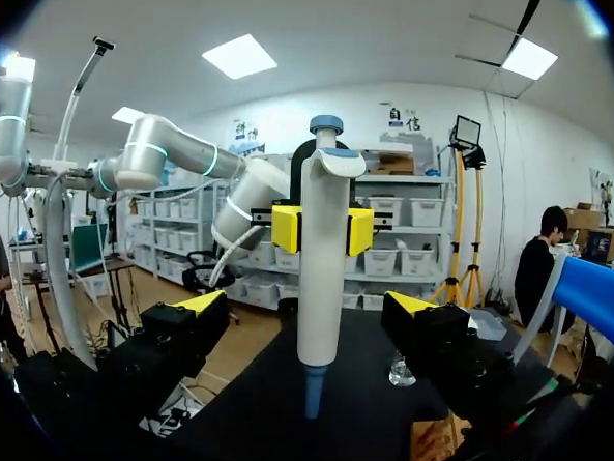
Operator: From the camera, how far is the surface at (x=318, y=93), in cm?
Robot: 229.4 cm
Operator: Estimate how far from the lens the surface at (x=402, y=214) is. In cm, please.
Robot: 177.2 cm
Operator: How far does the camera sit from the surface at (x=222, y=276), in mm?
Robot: 1760 mm
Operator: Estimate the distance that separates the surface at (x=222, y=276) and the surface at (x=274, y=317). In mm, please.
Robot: 704 mm
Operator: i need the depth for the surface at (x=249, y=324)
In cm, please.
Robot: 188.2 cm
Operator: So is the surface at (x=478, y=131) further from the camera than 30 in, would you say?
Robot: yes
